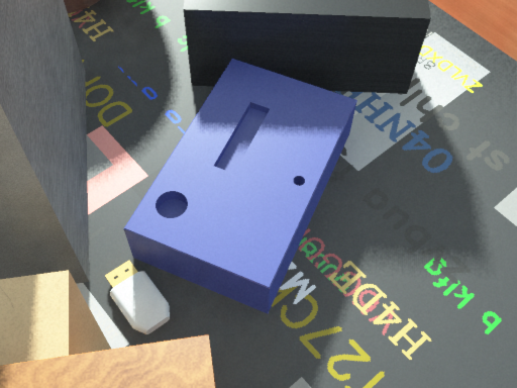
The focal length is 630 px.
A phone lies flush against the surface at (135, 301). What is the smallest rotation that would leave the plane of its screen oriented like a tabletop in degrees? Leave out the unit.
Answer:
0
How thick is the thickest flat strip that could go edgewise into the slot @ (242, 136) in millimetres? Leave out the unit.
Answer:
11
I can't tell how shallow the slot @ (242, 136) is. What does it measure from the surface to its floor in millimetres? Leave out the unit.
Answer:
5
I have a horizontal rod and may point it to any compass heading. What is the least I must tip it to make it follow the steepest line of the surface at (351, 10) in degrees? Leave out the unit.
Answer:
2
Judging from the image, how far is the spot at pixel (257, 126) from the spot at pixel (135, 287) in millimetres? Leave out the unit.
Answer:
105
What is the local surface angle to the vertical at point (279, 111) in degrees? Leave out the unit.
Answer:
90
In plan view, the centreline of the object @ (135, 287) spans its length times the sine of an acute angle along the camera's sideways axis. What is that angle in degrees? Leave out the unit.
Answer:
39
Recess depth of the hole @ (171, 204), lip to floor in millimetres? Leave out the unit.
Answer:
8
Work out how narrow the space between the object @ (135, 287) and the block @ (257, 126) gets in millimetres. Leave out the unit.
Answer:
4
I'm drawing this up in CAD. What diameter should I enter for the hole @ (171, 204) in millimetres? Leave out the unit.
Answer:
16
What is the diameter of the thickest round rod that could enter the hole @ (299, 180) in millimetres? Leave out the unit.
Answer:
6
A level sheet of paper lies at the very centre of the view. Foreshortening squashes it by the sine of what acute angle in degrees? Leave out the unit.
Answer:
57
